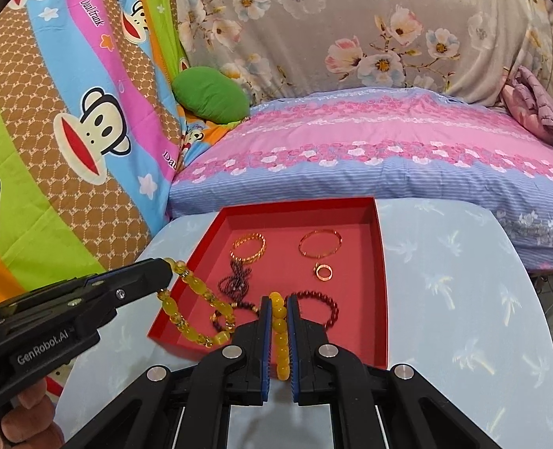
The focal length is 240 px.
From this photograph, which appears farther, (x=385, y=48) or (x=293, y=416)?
(x=385, y=48)

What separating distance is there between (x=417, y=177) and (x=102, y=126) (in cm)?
63.2

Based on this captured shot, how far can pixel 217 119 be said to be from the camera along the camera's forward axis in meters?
0.869

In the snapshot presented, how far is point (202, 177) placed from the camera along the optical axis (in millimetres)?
561

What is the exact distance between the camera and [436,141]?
1.551ft

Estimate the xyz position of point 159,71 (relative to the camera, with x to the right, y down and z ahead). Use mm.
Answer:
(-406, -546, 663)

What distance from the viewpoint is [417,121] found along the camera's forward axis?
600 mm

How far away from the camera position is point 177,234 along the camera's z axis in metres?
0.463

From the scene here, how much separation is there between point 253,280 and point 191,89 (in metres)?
0.807

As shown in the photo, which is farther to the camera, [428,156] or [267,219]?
[428,156]

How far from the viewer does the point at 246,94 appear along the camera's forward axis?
1052mm

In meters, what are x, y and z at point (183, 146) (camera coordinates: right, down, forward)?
(-0.292, -0.250, 0.703)

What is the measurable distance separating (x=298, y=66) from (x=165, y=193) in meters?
0.858

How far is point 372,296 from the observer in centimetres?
25.0

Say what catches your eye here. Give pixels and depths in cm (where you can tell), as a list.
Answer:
- pale-blue palm-print table (464, 294): 21.0 cm
- chunky yellow bracelet (194, 310)

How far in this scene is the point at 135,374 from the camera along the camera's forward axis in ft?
0.748

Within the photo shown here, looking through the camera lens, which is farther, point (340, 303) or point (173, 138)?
point (173, 138)

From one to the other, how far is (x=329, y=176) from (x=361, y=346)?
12.23 inches
